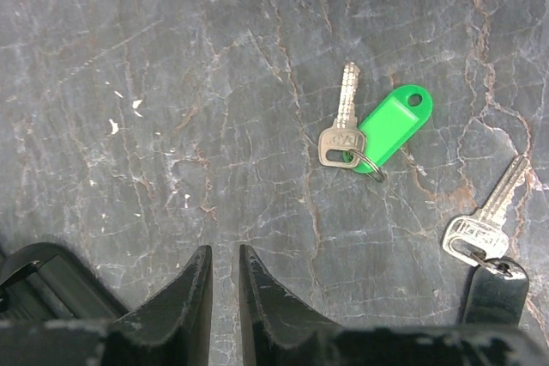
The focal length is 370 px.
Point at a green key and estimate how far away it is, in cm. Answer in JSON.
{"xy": [399, 116], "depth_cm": 17.6}
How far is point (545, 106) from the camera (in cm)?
15.5
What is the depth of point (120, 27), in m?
0.248
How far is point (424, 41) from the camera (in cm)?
17.2
